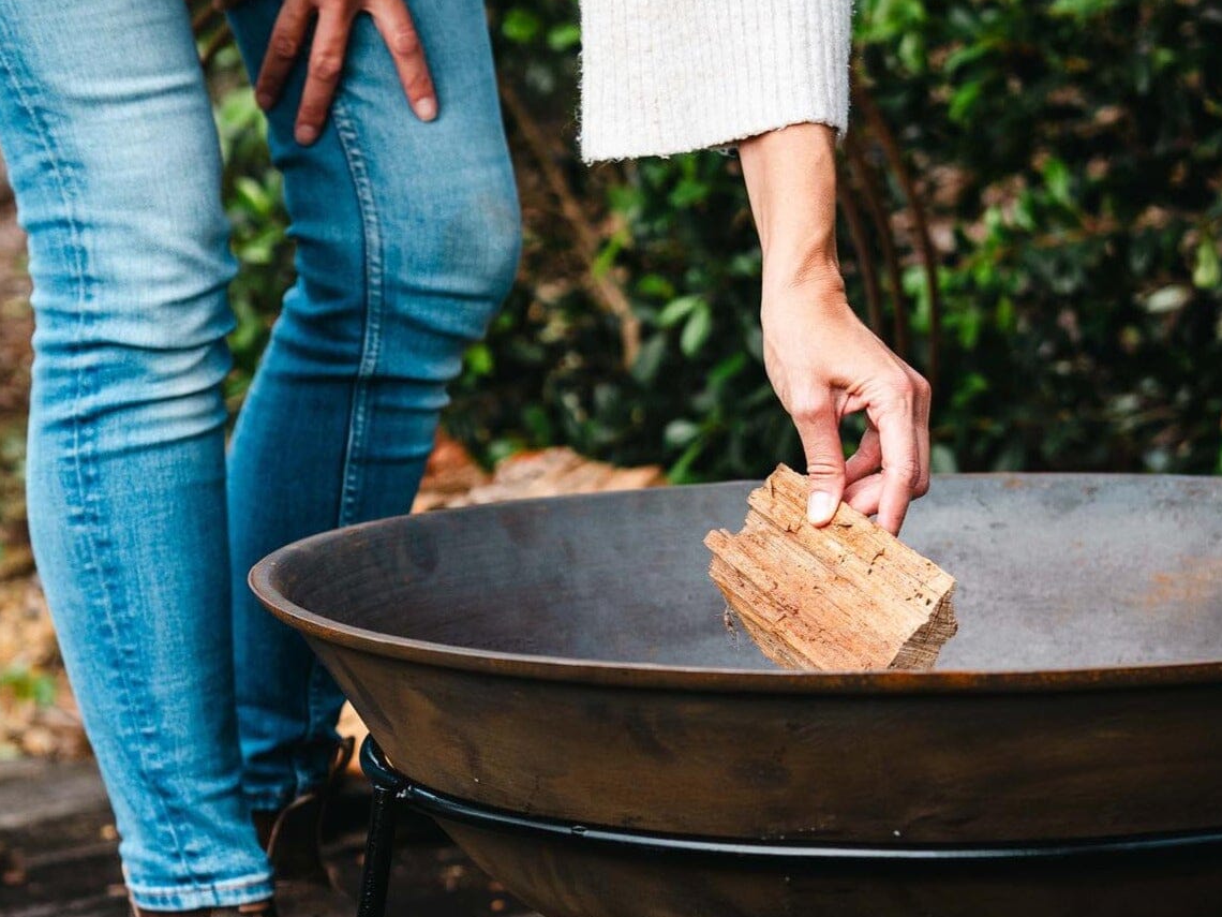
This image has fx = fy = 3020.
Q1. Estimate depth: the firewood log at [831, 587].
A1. 1.77 metres

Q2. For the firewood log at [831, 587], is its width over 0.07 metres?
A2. Yes

